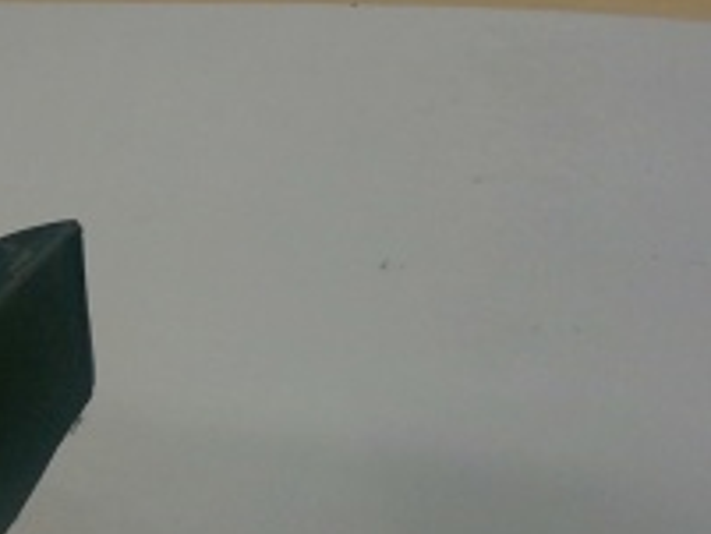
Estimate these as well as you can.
Operator: I'm trying to tell which is farther from the camera, the surface at (33, 422) or the surface at (642, 132).
Robot: The surface at (642, 132)
Operator: Which is at less depth: the surface at (680, 482) or the surface at (493, 259)?
Robot: The surface at (680, 482)
Operator: Give me the depth of the surface at (125, 213). Round it. Don't use digits.
Robot: Twenty-seven centimetres
Operator: Say whether the surface at (175, 295) is located less than 55 centimetres from the camera that shot this.
Robot: Yes
Operator: How much is the distance from the surface at (680, 482) to the surface at (175, 295)? Round it. Don't use digits.
Robot: Fifteen centimetres
